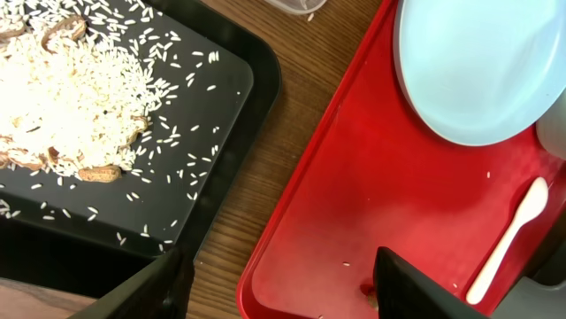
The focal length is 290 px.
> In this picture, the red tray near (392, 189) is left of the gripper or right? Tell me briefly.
I'm going with right.
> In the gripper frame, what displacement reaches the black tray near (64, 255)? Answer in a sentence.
The gripper should go 15 centimetres left, 7 centimetres down and 7 centimetres forward.
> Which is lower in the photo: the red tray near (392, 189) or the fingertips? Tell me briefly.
In the photo, the fingertips appear lower than the red tray near (392, 189).
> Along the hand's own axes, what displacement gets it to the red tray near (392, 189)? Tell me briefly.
Move 10 centimetres right, 7 centimetres down and 15 centimetres forward.
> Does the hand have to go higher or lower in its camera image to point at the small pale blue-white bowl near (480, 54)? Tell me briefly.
Move up in the image.
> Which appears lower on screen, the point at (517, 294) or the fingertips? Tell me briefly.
In the image, the point at (517, 294) appears lower than the fingertips.
